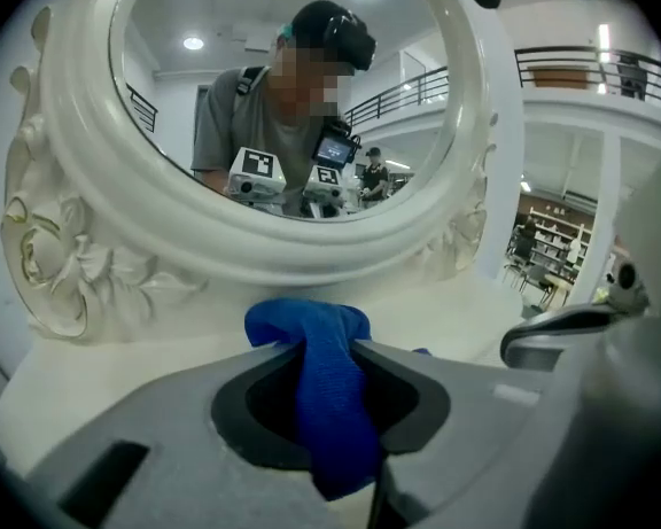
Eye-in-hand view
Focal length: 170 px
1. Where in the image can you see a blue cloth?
(327, 404)
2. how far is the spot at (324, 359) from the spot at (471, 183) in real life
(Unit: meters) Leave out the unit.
0.288
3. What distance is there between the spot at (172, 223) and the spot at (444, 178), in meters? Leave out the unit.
0.269
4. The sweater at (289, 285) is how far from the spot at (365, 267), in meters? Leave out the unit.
Not in view.
